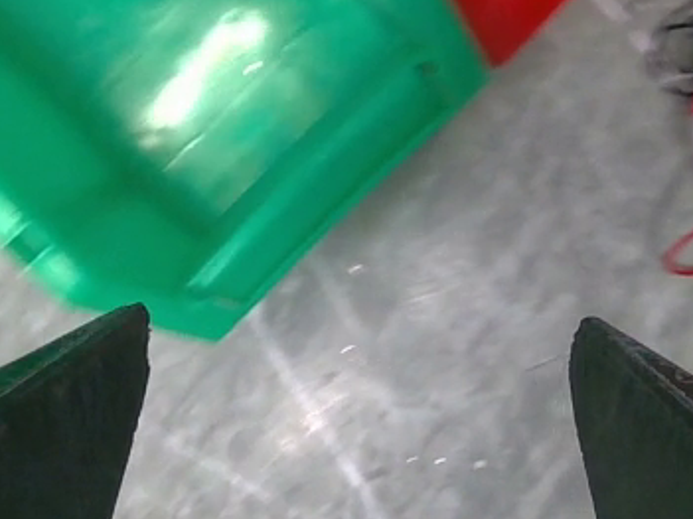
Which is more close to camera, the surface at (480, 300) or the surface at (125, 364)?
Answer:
Between the surface at (125, 364) and the surface at (480, 300), the nearer to the camera turns out to be the surface at (125, 364).
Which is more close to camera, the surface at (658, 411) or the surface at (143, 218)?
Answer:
Between the surface at (143, 218) and the surface at (658, 411), the nearer to the camera turns out to be the surface at (658, 411).
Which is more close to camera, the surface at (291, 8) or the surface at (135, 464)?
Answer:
Between the surface at (135, 464) and the surface at (291, 8), the nearer to the camera turns out to be the surface at (291, 8).
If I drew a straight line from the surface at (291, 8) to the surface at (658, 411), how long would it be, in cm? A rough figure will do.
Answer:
The vector from the surface at (291, 8) to the surface at (658, 411) has a length of 19 centimeters.
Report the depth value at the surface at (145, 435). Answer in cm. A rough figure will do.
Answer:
The z-distance from the camera to the surface at (145, 435) is 29 centimeters.
